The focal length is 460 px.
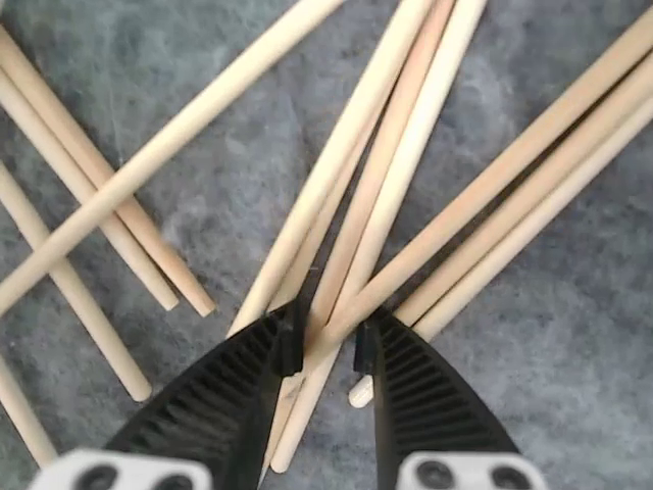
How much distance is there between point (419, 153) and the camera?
0.343 feet

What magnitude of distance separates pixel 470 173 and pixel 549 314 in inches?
1.67

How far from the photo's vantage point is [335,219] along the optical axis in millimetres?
112

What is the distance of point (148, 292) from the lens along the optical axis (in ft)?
0.40

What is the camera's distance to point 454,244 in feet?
0.37

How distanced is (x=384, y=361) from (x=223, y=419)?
0.04 meters

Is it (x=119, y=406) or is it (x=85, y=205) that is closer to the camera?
(x=85, y=205)

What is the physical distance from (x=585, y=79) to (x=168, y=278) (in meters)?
0.11

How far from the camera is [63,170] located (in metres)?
0.11

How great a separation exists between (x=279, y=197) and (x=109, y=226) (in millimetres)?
43

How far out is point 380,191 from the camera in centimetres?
10.8

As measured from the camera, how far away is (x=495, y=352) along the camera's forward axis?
0.12m

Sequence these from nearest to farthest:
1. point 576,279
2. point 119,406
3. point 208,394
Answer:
1. point 208,394
2. point 576,279
3. point 119,406

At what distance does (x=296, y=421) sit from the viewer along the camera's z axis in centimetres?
12.9

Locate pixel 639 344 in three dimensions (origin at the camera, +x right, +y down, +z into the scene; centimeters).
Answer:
(7.7, 2.5, 11.8)

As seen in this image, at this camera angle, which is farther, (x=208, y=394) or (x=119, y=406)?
(x=119, y=406)

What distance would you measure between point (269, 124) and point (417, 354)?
2.48 inches

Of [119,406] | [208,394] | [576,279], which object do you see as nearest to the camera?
[208,394]

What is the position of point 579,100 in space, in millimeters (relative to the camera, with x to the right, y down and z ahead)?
(51, -31, 98)

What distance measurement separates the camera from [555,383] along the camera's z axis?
0.12 metres

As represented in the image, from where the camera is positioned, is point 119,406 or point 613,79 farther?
point 119,406

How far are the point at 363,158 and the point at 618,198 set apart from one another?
0.197 ft

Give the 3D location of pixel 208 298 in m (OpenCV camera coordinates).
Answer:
(-0.034, 0.014, 0.121)
